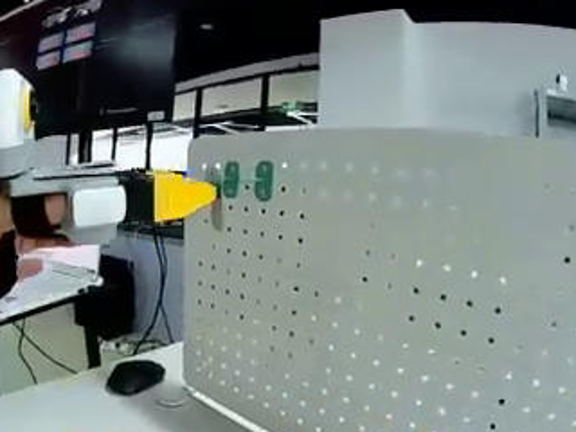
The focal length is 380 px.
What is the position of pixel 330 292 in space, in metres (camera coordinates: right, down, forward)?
(0.042, 0.075, 0.369)

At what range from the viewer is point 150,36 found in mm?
590

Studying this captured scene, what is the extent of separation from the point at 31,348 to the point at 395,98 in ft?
10.58

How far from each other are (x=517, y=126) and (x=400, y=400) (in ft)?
8.90

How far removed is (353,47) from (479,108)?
1110mm

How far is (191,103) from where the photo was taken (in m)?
4.90

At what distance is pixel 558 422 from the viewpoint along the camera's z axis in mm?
226

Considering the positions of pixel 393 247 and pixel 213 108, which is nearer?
pixel 393 247

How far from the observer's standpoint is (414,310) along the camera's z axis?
317 mm

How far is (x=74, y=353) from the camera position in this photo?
2.13 m

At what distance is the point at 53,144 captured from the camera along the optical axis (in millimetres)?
3614

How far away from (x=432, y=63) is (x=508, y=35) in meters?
0.70

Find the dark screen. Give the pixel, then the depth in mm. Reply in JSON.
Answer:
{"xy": [90, 44], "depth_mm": 611}

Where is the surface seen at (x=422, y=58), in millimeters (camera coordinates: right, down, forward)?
(1102, -1309, 2794)

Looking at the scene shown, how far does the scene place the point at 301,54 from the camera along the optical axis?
3874mm

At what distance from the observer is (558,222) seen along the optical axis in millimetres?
243

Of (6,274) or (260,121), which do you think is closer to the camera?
(6,274)
